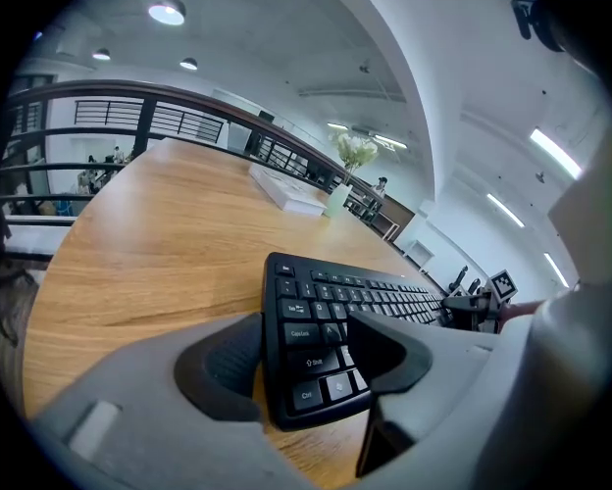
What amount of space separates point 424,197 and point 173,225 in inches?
227.63

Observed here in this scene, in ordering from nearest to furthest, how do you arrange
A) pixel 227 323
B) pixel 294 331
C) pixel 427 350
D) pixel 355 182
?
pixel 427 350 < pixel 227 323 < pixel 294 331 < pixel 355 182

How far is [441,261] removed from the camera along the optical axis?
3695 mm

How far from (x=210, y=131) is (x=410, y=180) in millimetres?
7093

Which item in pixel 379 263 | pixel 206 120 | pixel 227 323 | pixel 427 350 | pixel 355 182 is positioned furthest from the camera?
pixel 206 120

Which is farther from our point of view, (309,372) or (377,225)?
(377,225)

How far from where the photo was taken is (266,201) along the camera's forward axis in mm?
355

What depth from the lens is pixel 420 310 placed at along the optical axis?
0.472 feet

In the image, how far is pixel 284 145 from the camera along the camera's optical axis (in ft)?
2.692

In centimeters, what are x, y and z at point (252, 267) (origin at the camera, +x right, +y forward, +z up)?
(-6.6, 17.6, -2.7)

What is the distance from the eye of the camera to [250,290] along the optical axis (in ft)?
0.490

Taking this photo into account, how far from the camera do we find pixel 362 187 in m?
1.474

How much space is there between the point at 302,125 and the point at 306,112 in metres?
0.587

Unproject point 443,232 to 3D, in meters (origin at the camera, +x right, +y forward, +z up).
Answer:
(4.313, 3.631, 0.367)

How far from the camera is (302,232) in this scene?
32.1 cm

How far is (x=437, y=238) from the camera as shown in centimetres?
377.0

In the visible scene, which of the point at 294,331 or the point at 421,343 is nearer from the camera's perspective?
the point at 421,343

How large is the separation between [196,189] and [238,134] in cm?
647.5

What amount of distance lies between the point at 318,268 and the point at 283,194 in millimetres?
286

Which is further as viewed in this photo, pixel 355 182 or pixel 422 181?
pixel 422 181

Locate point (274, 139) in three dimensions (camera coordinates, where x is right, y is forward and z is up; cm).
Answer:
(-19.0, 75.8, 62.7)

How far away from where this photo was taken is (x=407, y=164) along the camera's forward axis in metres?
4.172

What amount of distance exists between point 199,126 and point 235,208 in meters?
5.897
